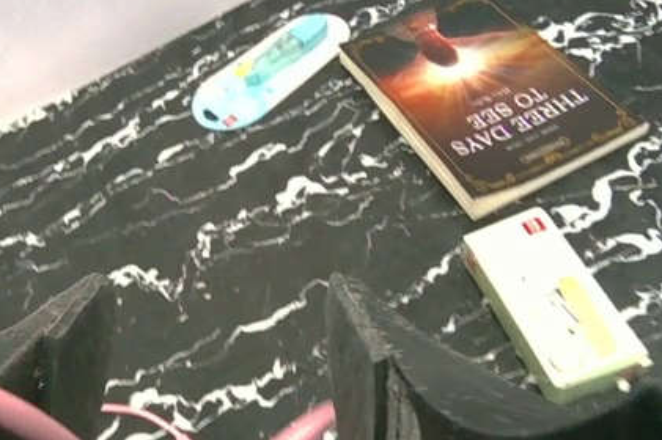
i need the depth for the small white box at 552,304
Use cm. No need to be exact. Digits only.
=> 40
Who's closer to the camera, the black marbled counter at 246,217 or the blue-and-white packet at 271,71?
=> black marbled counter
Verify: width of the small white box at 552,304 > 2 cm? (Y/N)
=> Y
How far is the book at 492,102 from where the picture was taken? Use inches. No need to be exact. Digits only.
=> 21
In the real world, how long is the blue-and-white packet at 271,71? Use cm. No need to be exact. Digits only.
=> 17
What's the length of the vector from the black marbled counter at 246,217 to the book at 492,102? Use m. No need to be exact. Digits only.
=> 0.21
